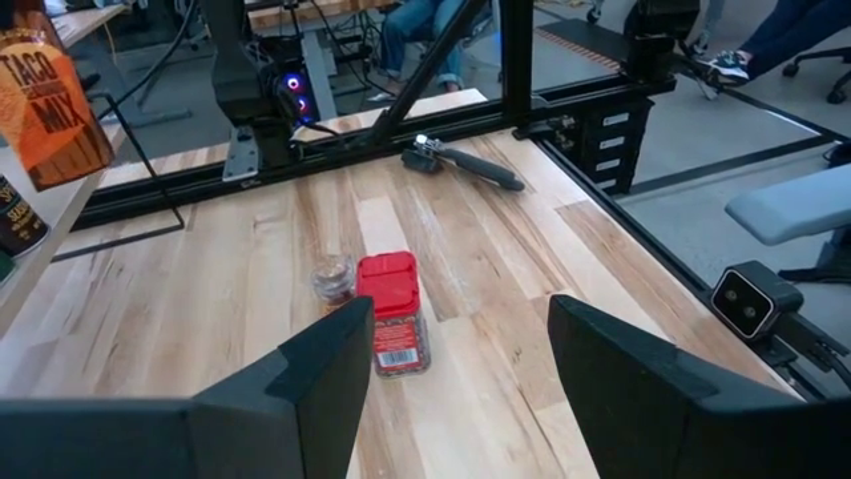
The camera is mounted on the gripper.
What horizontal-and-vertical displacement aligns the gripper with the orange label at pixel (51, 131)? Answer in a sentence.

To line the gripper up with the orange label at pixel (51, 131), it should move 0.308 m left and 0.024 m up.

Let me know the depth of the orange label at pixel (51, 131). Answer in a sentence.

From the viewpoint of this photo, the orange label at pixel (51, 131) is 0.335 m away.

